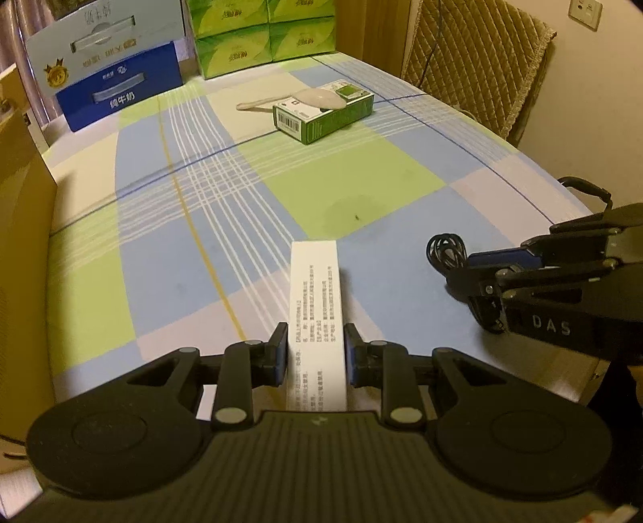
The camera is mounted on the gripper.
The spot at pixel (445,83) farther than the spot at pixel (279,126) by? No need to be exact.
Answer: Approximately 41cm.
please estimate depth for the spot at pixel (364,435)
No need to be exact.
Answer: Approximately 5cm.
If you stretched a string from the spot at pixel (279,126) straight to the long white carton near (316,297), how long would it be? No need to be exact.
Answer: Approximately 24cm.
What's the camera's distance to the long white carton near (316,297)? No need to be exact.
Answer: Approximately 15cm.
